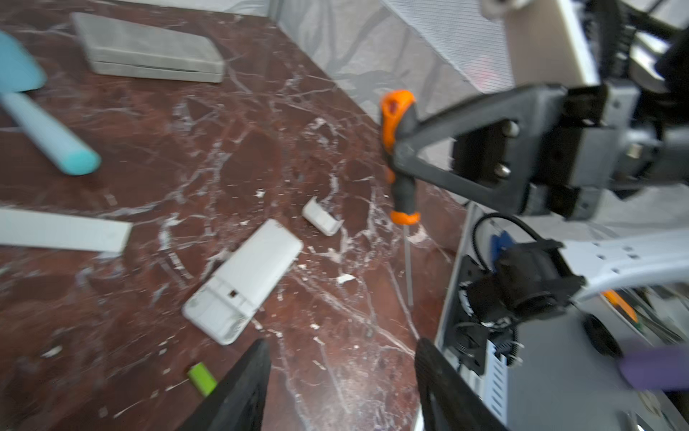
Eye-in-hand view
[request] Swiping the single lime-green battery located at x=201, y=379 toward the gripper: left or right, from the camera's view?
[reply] Right.
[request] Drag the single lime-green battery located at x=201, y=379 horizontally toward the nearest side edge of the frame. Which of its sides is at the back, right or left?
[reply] Right.
